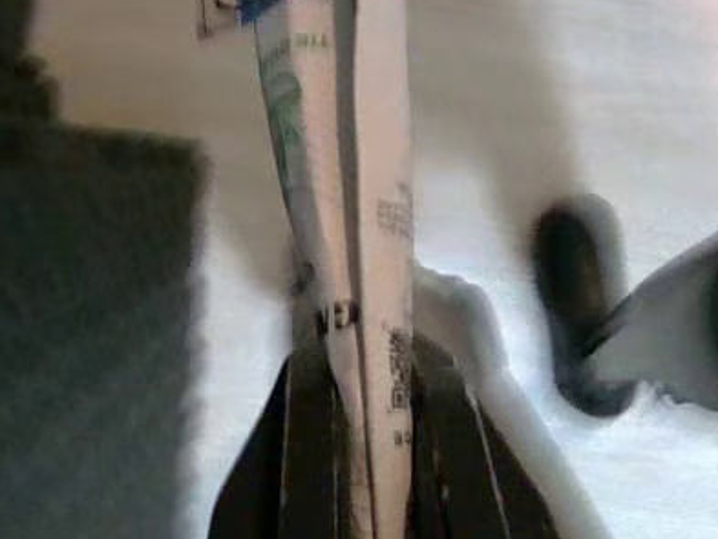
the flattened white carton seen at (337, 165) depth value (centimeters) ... 9.0
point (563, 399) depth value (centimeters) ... 64.2
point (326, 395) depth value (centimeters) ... 8.5
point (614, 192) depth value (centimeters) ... 66.3
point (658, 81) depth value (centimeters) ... 65.5
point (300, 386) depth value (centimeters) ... 8.5
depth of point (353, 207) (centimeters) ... 9.0
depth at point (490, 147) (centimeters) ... 63.7
